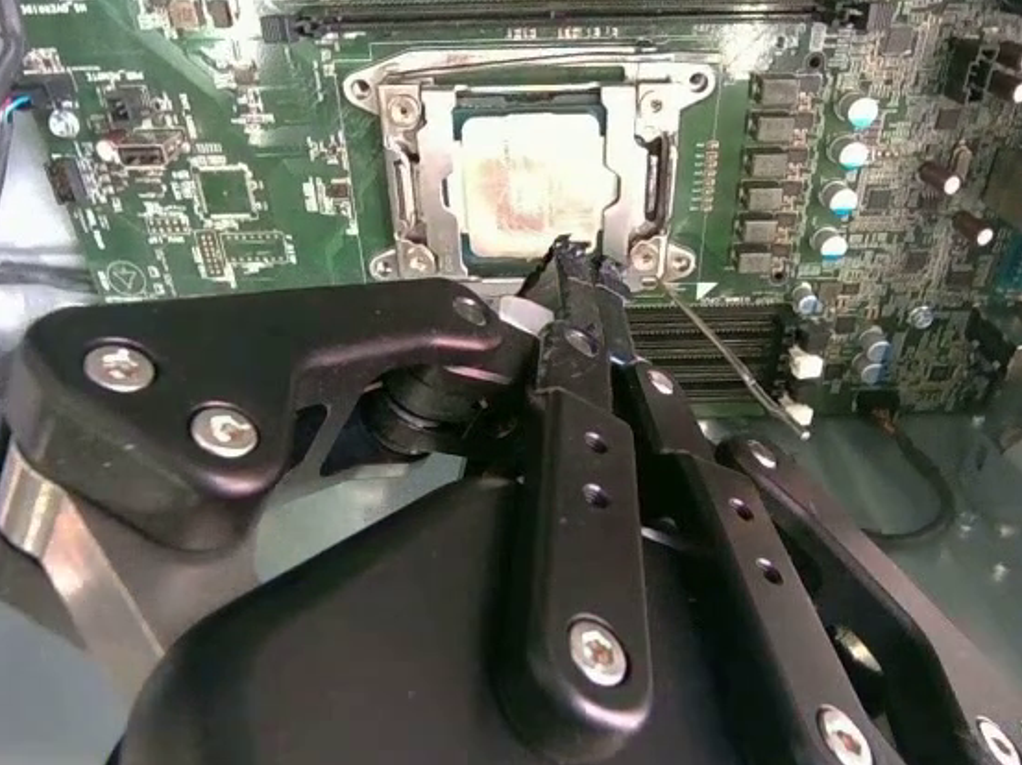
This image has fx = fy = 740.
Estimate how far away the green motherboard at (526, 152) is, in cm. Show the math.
Actual span ~ 28.1 cm
Opposite edges: (48, 152), (1009, 152)
Span in pixels = 1009 - 48 = 961 px
Distance from the camera = focal length * actual span / span in pixels = 740 * 28.1 / 961 = 21.6 cm
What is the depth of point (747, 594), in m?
0.077
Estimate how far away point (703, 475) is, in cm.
9.7
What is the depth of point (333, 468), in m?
0.097
